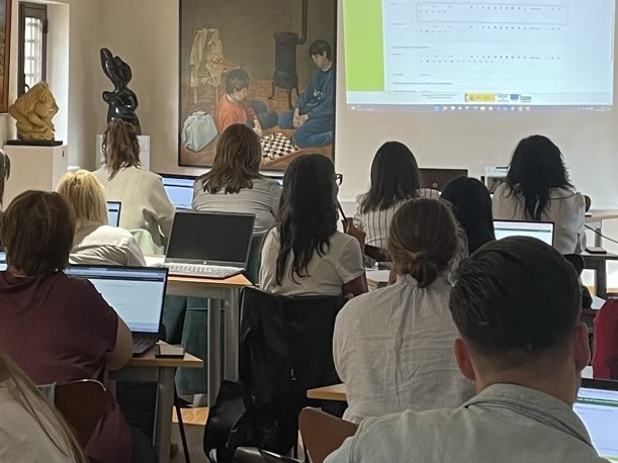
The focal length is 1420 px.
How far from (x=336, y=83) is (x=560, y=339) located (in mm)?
9058

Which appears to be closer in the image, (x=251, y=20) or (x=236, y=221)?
(x=236, y=221)

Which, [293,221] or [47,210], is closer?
[47,210]

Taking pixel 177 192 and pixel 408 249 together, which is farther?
pixel 177 192

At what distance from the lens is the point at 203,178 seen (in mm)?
7079

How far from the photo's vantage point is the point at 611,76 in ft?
33.8

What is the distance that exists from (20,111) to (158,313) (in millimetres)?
4998

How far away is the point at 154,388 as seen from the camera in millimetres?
4955

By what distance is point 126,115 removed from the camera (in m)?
10.8

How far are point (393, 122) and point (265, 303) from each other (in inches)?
234

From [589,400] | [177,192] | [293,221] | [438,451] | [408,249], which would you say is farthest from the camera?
[177,192]

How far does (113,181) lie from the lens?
726cm

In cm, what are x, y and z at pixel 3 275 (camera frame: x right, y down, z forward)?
(-92, 13, 432)

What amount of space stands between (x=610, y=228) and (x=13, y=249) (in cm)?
710

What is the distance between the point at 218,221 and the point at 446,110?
4.29 metres

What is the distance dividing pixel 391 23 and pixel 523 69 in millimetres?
1026

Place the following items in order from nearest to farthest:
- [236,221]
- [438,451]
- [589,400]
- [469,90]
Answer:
[438,451] < [589,400] < [236,221] < [469,90]

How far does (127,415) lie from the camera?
16.4ft

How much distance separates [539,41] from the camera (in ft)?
33.9

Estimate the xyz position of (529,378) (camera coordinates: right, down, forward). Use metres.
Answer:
(0.29, 0.19, 1.86)

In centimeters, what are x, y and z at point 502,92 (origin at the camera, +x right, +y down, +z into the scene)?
(143, -103, 1046)

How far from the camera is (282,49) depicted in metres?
11.2

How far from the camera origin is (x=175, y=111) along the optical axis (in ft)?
37.9
